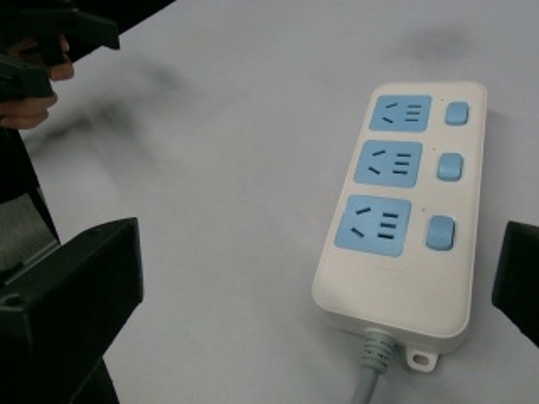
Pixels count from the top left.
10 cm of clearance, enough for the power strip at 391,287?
yes
